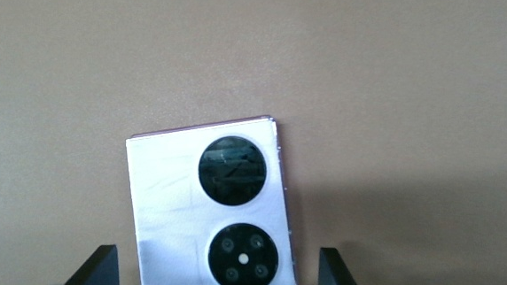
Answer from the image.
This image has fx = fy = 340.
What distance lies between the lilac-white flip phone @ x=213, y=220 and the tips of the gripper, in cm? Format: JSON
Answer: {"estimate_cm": 1.8}
